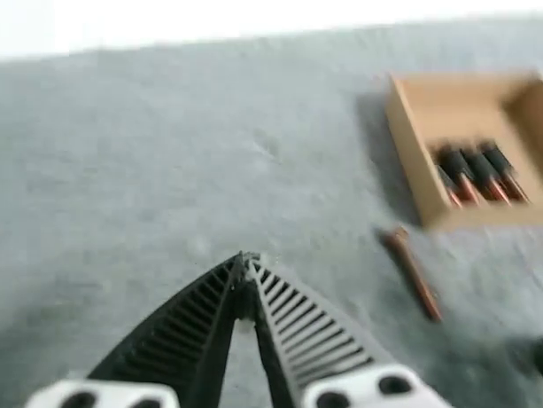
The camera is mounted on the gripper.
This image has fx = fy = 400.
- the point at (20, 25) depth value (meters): 0.39
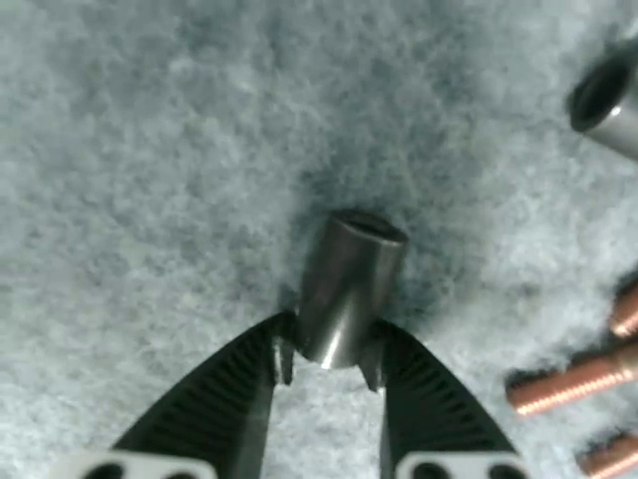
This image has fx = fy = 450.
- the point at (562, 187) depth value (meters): 0.10
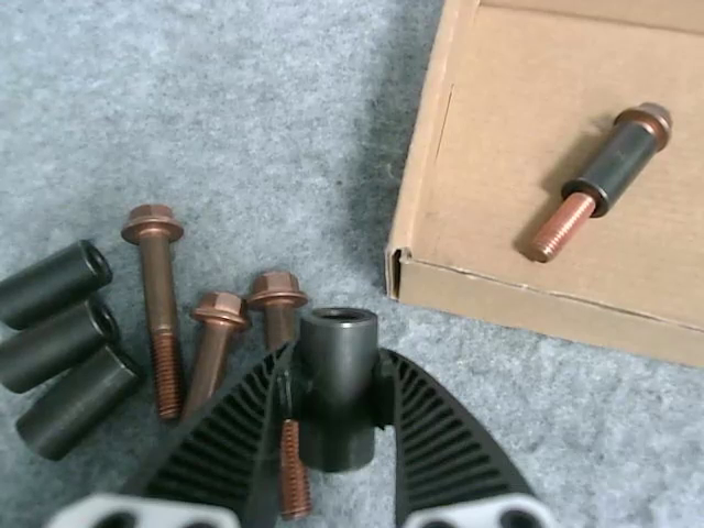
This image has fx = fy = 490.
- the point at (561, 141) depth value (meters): 0.19
